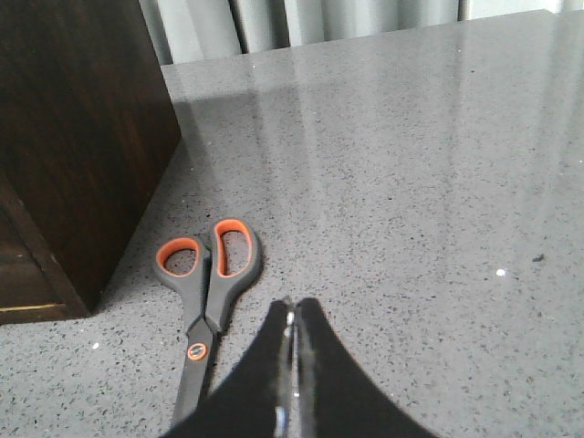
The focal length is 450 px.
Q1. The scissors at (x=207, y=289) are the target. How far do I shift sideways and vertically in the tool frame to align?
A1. The gripper should go 5.6 cm to the left and 8.1 cm down.

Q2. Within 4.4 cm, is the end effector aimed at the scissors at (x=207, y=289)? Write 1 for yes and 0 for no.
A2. 0

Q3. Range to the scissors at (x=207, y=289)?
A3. 29.4 cm from the camera.

